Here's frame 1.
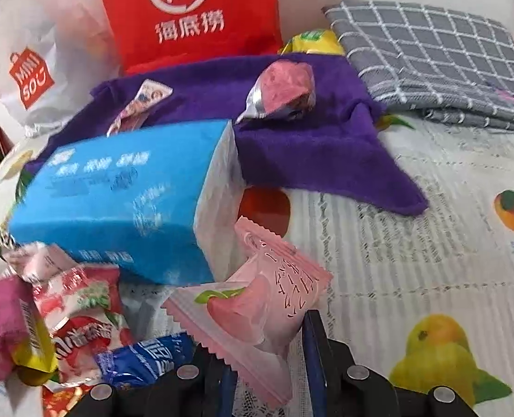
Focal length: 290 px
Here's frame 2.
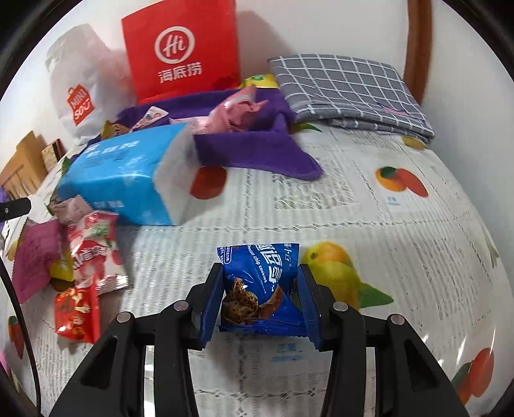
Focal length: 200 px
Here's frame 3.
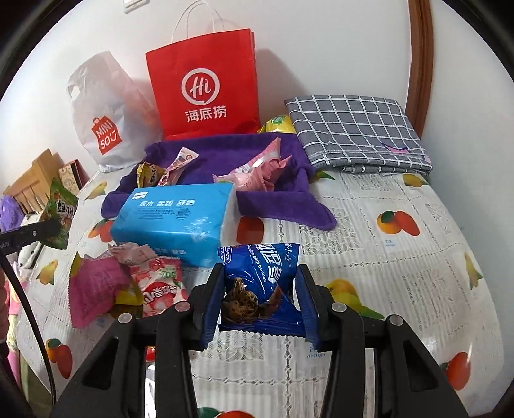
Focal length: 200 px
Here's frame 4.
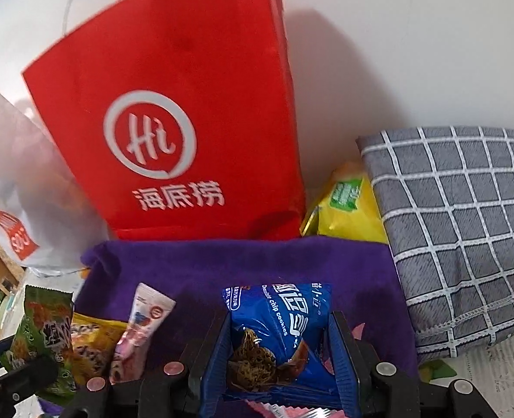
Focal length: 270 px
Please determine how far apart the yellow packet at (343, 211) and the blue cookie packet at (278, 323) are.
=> ~17.0 cm
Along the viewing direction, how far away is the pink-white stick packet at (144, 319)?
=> ~21.7 cm
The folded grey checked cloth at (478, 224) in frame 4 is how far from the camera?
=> ~19.8 cm
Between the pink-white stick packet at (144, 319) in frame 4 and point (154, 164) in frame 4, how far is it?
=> ~13.9 cm
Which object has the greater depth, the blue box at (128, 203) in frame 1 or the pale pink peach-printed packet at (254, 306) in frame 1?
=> the blue box
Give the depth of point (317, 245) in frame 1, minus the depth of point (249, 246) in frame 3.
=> 5.0 cm
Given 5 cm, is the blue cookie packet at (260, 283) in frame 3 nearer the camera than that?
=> no
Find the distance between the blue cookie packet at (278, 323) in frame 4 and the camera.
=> ~10.0 cm
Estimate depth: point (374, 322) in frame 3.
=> ~6.7 cm
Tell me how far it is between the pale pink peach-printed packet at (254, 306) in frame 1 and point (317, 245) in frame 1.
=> ~8.2 cm
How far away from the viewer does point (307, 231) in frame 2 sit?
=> ~15.0 cm
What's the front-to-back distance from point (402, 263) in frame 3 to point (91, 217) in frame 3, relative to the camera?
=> ~9.6 cm
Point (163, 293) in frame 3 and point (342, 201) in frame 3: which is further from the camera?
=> point (342, 201) in frame 3
